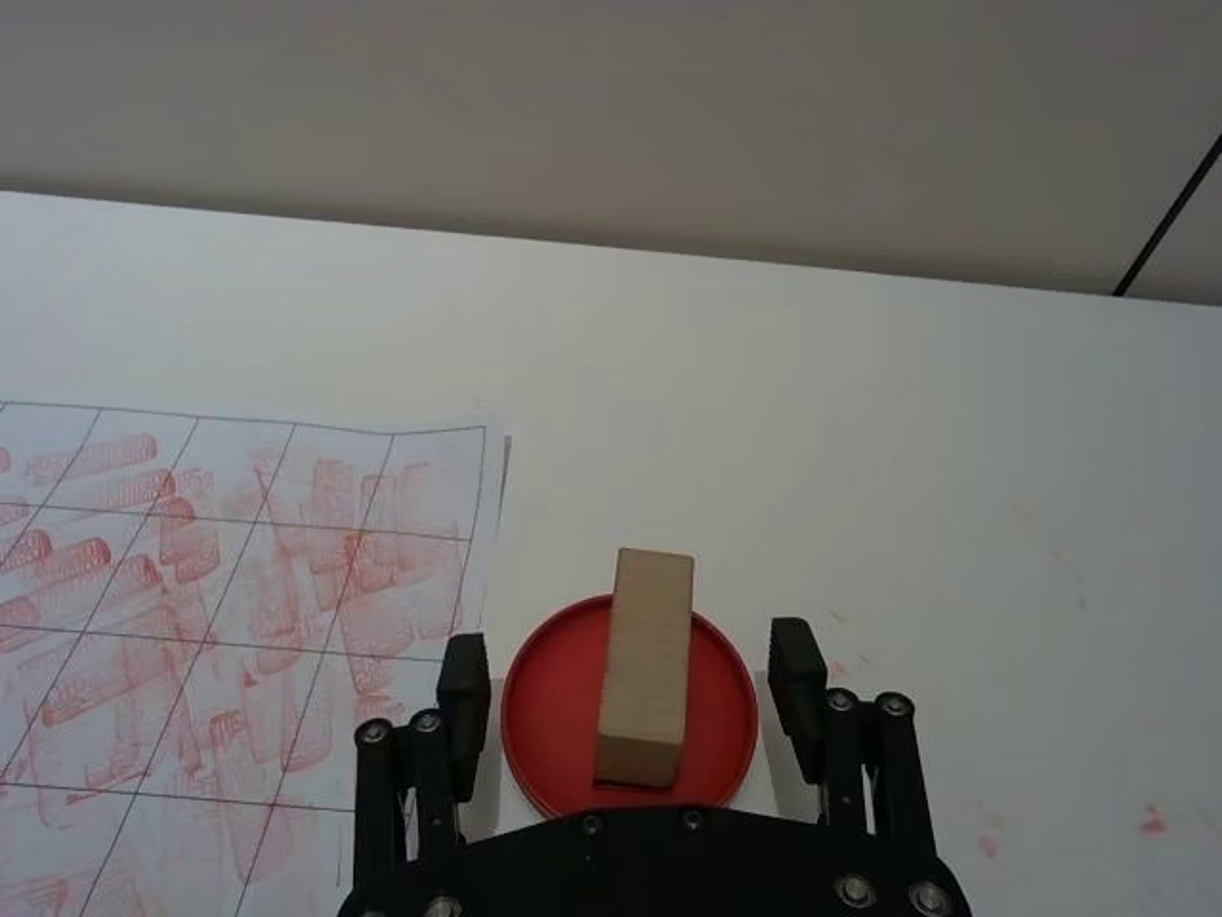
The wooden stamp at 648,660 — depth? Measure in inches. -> roughly 6.7 in
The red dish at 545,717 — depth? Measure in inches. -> roughly 7.5 in
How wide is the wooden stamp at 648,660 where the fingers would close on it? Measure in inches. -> roughly 0.7 in
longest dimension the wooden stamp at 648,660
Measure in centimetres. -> roughly 5.4 cm
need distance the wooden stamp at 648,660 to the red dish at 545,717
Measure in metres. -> roughly 0.039 m
